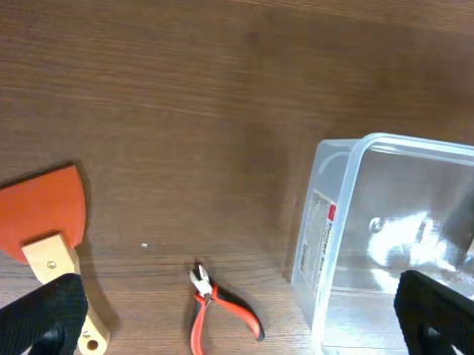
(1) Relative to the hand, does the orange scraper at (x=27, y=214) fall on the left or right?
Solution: I'm going with left.
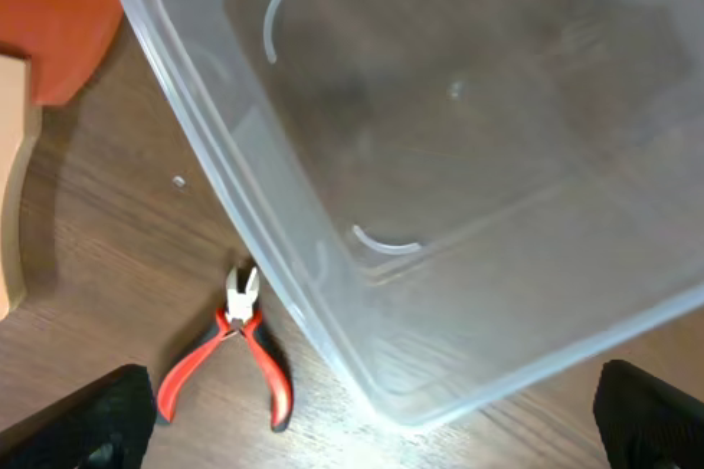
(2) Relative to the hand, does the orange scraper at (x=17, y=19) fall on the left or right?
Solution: I'm going with left.
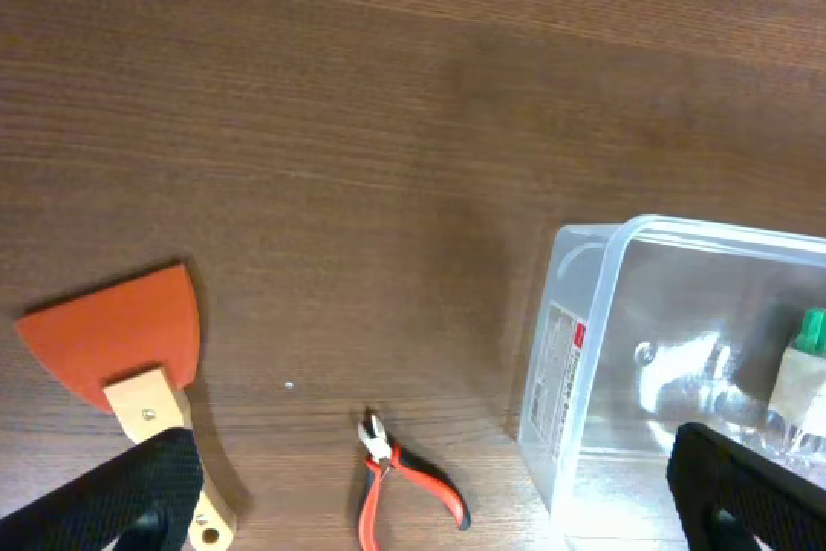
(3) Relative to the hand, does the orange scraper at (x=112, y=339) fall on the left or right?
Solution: I'm going with left.
